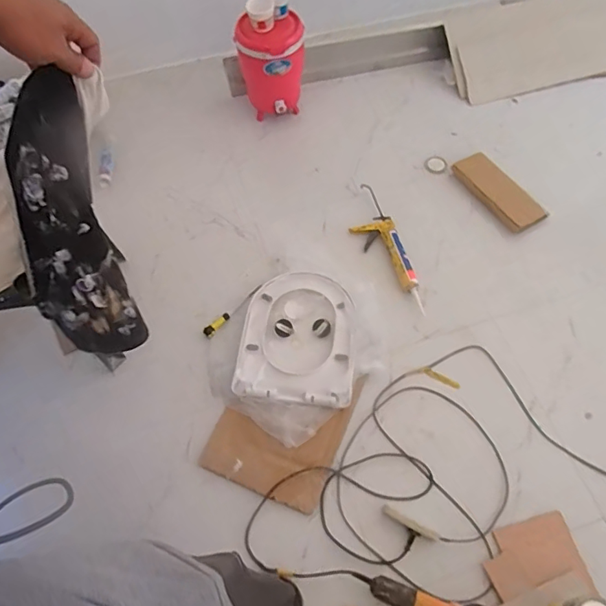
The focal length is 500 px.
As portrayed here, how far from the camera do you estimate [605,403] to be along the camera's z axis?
4.709 feet

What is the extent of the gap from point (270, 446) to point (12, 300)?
0.724m

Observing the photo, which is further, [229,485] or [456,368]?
[456,368]

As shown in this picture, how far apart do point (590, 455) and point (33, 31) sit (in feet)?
4.958

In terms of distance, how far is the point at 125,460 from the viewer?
1.368 metres

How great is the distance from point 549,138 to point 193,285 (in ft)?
4.794

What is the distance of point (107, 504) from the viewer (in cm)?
131.6

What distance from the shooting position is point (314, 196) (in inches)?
70.59

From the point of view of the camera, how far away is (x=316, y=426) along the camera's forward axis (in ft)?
4.462

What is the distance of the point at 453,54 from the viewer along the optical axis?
6.935 feet

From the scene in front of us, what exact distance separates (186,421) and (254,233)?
0.666 m

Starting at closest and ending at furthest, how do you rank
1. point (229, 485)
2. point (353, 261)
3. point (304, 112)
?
point (229, 485), point (353, 261), point (304, 112)

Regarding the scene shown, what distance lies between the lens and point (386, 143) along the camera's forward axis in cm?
192.6

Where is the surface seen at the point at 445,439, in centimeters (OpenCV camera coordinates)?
(38.8, 37.4, 137.3)

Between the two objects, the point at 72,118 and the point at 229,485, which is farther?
the point at 229,485

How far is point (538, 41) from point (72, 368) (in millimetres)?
2205

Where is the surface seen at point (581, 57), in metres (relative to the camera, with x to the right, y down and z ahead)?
(1.174, -1.032, 2.119)

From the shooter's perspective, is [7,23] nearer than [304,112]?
Yes

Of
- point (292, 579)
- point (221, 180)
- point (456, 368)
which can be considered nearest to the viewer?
point (292, 579)

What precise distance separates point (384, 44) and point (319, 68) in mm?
313

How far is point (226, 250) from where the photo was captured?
167.1cm

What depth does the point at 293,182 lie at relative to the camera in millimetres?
1832

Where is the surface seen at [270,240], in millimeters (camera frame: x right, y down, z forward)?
(-108, -210, 1689)
